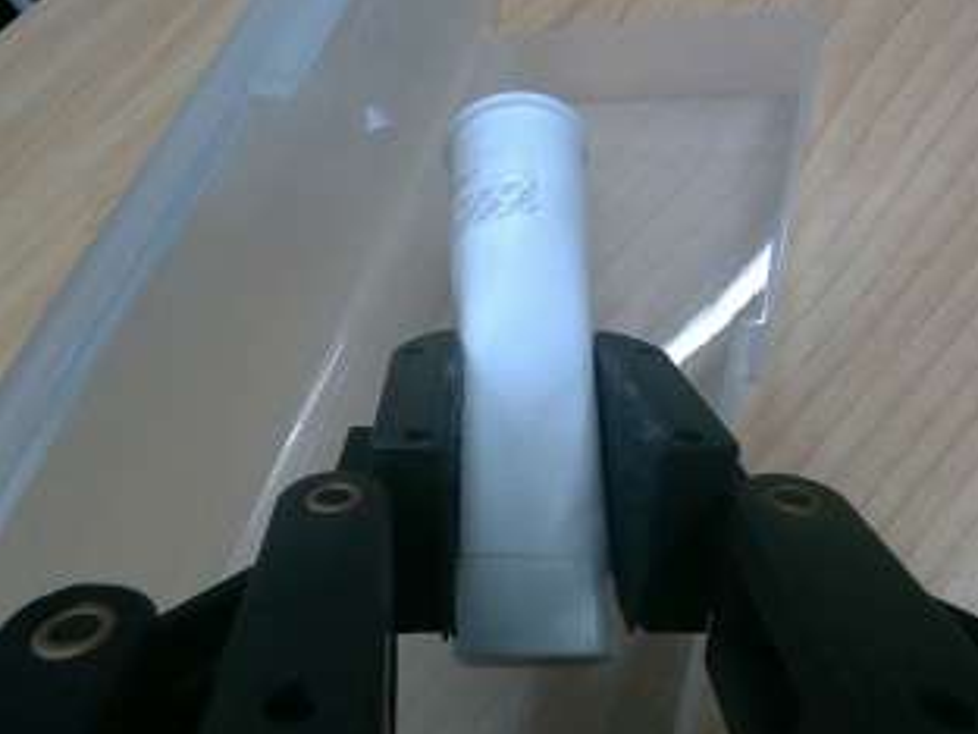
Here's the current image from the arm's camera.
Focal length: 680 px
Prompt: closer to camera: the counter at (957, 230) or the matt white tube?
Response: matt white tube

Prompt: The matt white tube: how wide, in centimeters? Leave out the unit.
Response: 1.8

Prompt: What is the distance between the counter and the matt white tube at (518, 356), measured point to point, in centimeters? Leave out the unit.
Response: 9.1

